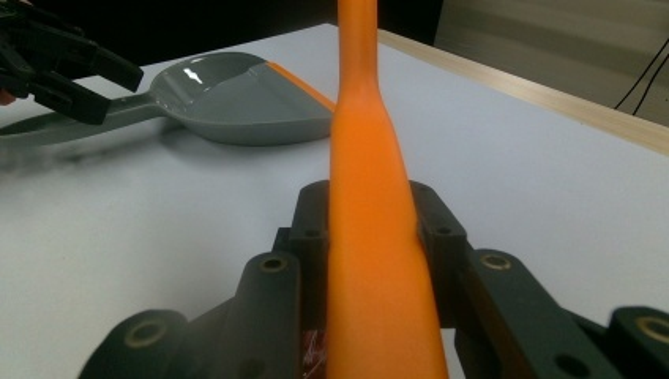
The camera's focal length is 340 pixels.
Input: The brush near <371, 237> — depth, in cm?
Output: 8.4 centimetres
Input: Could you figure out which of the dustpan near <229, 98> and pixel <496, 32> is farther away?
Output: pixel <496, 32>
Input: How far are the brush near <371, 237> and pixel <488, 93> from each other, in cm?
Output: 32.6 centimetres
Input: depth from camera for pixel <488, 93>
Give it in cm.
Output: 35.1 centimetres
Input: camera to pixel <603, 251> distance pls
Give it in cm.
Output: 19.5 centimetres
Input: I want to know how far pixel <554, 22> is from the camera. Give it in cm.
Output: 115.6 centimetres
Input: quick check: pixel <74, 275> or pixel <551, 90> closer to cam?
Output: pixel <74, 275>
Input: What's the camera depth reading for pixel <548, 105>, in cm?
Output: 37.3 centimetres
